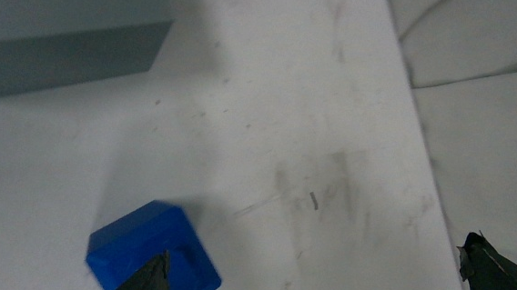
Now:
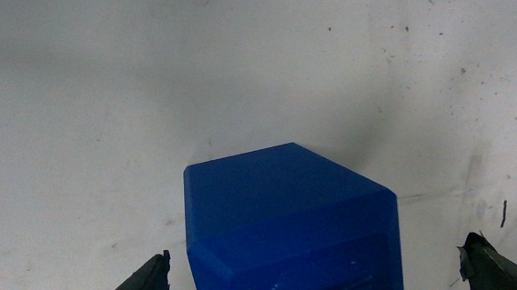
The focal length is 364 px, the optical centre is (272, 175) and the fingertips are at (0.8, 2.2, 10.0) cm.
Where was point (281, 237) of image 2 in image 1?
[129, 242]
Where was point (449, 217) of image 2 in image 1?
[276, 214]
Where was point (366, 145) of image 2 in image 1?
[205, 187]
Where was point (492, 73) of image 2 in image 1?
[268, 121]
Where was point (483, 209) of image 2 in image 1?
[298, 202]
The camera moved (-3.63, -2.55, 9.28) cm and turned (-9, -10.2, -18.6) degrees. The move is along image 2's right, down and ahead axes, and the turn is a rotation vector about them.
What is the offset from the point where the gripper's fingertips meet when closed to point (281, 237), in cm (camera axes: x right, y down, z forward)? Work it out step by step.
Same point in image 1: (129, 242)
Lens distortion: small
With the camera's turn undone = (129, 242) rotated by (9, 10.2, 18.6) degrees = (196, 147)
Disparity in y = 147 - 237 = -90 px
Pixels from centre = 147 - 175 = -28 px
Depth = (focal length * move down - pixels from centre * move ahead) / disparity = (364 * (-2.55) - (-28) * 9.28) / (-90) = (-928.2 - (-259.84)) / (-90) = -668.36 / (-90) = 7.4 cm
Right of the camera = (x - centre x) * depth / focal length = (281 - 272) * 7.4 / 364 = 0.2 cm
Down from the camera = (y - centre y) * depth / focal length = (237 - 175) * 7.4 / 364 = 1.3 cm
From the fingertips = (right, down, depth) - fingertips = (0.2, 1.3, 7.4) - (0.8, 2.2, 10.0) = (-0.6, -0.9, -2.6) cm
Between the fingers? no
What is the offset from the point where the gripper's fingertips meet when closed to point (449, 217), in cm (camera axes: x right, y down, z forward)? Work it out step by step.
Same point in image 1: (276, 214)
Lens distortion: small
With the camera's turn undone = (276, 214) rotated by (9, 10.2, 18.6) degrees = (337, 167)
Disparity in x = 337 - 449 = -112 px
Pixels from centre = 337 - 272 = 65 px
Depth = (focal length * move right - pixels from centre * move ahead) / disparity = (364 * (-3.63) - 65 * 9.28) / (-112) = (-1321.32 - 603.2) / (-112) = -1924.52 / (-112) = 17.2 cm
Right of the camera = (x - centre x) * depth / focal length = (449 - 272) * 17.2 / 364 = 8.4 cm
Down from the camera = (y - centre y) * depth / focal length = (217 - 175) * 17.2 / 364 = 2.0 cm
From the fingertips = (right, down, depth) - fingertips = (8.4, 2.0, 17.2) - (0.8, 2.2, 10.0) = (7.6, -0.2, 7.2) cm
Between the fingers? no
